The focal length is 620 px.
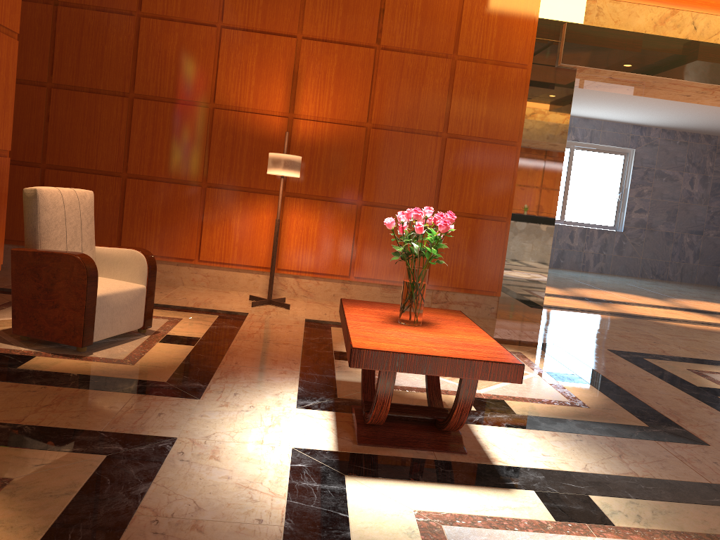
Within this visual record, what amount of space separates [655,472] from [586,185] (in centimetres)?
1236

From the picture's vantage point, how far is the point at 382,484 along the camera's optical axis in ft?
8.27

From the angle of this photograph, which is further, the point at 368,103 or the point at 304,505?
the point at 368,103

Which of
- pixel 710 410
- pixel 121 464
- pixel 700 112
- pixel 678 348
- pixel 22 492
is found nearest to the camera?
pixel 22 492

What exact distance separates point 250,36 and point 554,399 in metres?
4.50

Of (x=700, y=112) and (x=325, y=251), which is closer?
(x=325, y=251)

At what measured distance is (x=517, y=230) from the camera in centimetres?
666

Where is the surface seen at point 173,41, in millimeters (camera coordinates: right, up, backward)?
(-1864, 2036, -6220)

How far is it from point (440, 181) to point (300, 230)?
155cm

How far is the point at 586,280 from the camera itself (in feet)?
40.1

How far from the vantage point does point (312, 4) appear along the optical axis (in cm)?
628

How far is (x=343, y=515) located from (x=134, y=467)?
2.75 feet

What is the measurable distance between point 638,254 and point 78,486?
14.4 m

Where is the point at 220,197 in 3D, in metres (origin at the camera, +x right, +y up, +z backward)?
(-1.43, 0.48, -6.39)

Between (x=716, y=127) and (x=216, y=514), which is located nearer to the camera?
(x=216, y=514)

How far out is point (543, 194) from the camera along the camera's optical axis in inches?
262

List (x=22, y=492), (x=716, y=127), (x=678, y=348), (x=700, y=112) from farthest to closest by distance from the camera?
(x=716, y=127), (x=700, y=112), (x=678, y=348), (x=22, y=492)

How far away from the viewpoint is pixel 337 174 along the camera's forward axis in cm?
644

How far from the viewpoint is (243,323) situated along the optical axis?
5.08 m

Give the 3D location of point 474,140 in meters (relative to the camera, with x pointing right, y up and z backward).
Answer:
(1.20, 1.10, -6.53)

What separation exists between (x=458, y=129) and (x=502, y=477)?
440 cm

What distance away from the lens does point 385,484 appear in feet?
8.28

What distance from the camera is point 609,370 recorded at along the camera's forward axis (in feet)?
16.2
